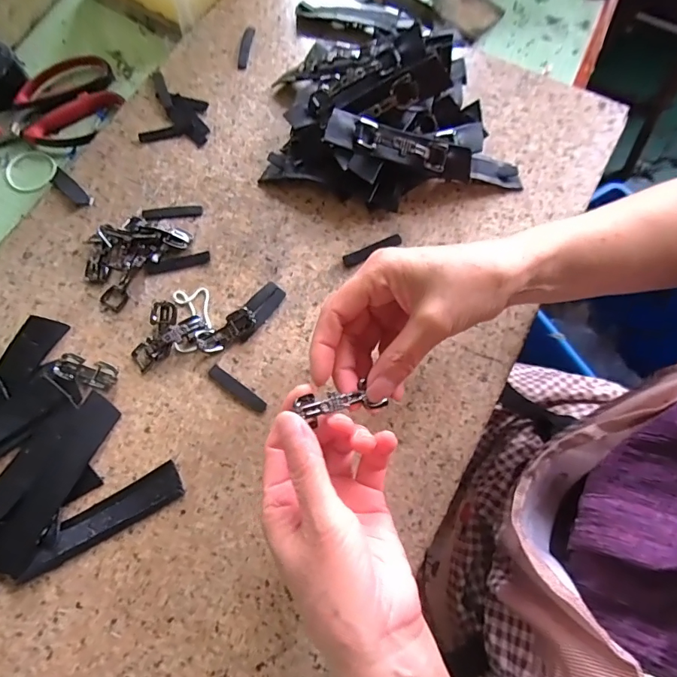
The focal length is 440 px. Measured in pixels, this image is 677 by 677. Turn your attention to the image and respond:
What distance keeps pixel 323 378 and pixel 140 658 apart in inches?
7.91

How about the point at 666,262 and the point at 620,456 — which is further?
the point at 666,262

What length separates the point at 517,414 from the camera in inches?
18.38

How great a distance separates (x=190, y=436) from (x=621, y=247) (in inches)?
11.88

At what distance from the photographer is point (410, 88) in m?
0.311

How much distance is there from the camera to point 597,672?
188mm

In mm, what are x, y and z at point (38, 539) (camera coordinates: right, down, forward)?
(-187, 126, 276)

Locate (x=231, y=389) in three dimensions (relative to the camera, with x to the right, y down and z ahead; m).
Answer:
(-0.075, 0.036, 0.310)

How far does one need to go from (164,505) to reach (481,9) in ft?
1.751

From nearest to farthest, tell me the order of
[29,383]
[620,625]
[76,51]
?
[620,625], [29,383], [76,51]

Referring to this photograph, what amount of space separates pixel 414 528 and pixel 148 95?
416 mm

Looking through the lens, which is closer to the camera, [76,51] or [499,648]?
[499,648]

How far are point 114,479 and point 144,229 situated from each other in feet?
0.602

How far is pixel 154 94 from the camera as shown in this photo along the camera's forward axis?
392mm

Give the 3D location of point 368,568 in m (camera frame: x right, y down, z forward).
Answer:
(0.014, 0.105, 0.202)

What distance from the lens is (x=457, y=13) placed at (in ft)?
1.447

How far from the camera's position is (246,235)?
349mm

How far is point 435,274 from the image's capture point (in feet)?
0.770

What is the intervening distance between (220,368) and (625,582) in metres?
0.258

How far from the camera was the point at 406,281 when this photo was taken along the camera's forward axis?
0.781 ft

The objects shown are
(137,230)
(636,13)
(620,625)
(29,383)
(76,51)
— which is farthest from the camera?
(636,13)

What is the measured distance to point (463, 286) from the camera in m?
0.233
